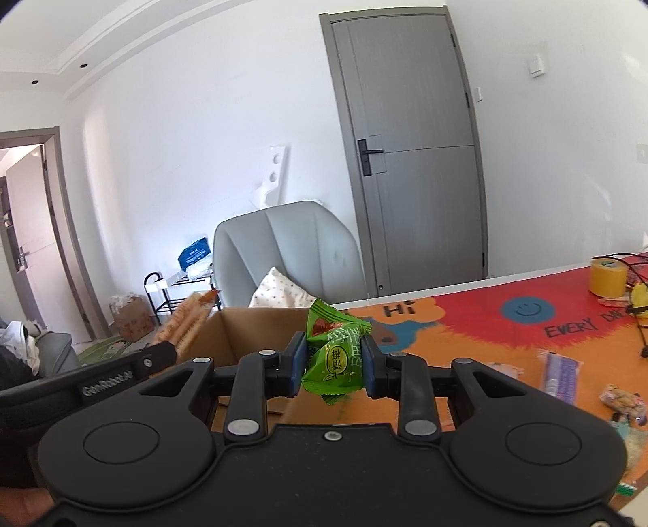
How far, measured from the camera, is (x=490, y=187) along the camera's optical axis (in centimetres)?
164.6

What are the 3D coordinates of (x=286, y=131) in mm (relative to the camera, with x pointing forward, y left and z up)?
(1742, 290, 844)

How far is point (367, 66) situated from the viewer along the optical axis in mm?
1570

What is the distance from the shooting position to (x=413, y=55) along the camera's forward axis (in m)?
1.518

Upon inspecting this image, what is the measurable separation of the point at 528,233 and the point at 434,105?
0.970 metres

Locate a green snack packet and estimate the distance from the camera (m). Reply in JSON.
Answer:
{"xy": [333, 357], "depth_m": 0.120}

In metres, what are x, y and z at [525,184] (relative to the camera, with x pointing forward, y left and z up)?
(1.207, -0.927, 0.399)

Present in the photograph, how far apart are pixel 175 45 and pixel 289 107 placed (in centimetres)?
109.5

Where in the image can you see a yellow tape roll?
(606,277)

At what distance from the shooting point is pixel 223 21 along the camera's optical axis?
4.877 ft

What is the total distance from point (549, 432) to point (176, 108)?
2.334 m

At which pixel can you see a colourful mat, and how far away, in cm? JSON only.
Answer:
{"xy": [465, 324], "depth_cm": 41.0}

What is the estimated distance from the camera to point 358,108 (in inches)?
65.56

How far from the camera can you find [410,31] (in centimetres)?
145.7

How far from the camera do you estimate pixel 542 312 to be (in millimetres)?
381

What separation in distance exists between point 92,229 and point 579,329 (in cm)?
302.6

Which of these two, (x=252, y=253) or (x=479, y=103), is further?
(x=479, y=103)

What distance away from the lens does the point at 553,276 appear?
1.574 ft

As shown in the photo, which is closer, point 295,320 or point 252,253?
point 295,320

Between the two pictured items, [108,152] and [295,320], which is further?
[108,152]
